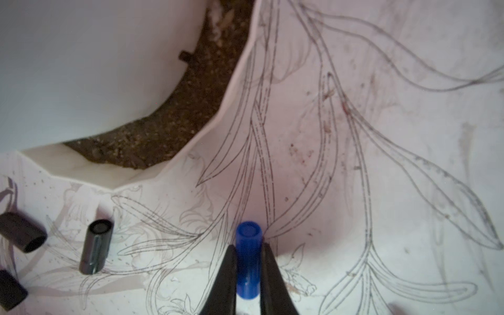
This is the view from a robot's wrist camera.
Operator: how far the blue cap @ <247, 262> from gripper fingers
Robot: 0.7 centimeters
